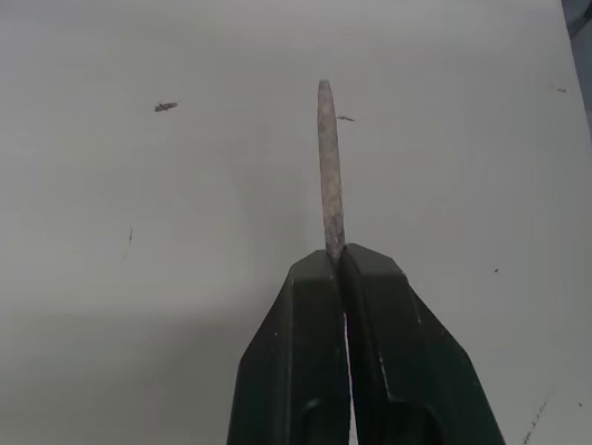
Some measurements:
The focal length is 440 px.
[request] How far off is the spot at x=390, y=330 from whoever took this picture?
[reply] 0.07 m
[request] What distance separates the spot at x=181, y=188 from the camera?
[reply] 0.13 m
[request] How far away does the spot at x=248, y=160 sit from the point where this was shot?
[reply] 0.14 m
